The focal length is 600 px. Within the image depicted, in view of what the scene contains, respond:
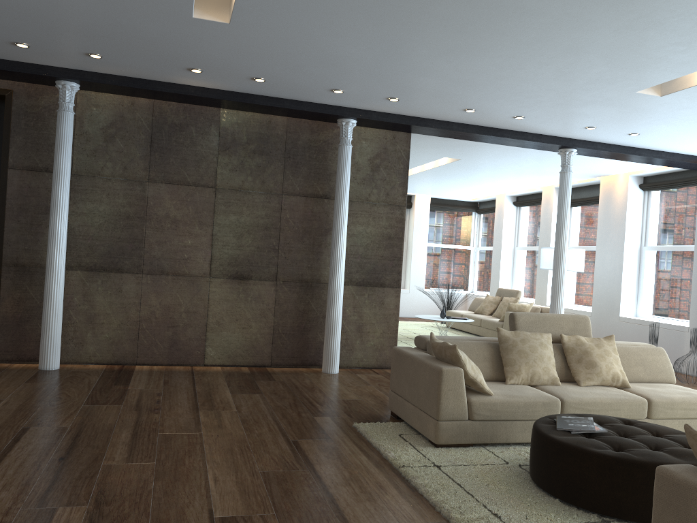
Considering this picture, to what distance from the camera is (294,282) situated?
7.03 m

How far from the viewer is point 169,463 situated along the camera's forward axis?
12.0ft

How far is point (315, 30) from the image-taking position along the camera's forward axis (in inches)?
178

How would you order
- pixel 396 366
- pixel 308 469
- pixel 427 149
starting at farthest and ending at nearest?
pixel 427 149, pixel 396 366, pixel 308 469

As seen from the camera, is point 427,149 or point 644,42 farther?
point 427,149

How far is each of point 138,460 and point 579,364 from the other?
11.5ft

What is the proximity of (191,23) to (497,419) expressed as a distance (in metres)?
3.70

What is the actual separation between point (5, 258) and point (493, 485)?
5.29 meters

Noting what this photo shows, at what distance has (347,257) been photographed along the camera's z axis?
720cm

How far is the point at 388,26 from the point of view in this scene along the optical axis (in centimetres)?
435

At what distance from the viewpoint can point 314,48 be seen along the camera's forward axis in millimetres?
4916

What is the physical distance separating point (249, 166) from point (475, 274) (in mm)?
9730

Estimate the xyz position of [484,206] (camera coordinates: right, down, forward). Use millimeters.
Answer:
(3406, -1374, 15139)

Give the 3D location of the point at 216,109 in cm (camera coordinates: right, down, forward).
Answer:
(-148, -169, 675)

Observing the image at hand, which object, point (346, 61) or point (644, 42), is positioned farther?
point (346, 61)

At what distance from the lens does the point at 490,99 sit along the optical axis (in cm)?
603

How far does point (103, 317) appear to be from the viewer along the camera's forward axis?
647 cm

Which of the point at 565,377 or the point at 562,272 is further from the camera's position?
the point at 562,272

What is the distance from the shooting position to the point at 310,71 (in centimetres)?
551

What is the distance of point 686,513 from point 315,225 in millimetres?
5339

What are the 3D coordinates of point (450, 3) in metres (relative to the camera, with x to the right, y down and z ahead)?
(0.66, -1.67, 3.91)

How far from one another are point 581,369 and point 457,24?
115 inches

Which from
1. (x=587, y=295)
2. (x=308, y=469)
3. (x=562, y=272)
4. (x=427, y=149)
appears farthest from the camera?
(x=587, y=295)
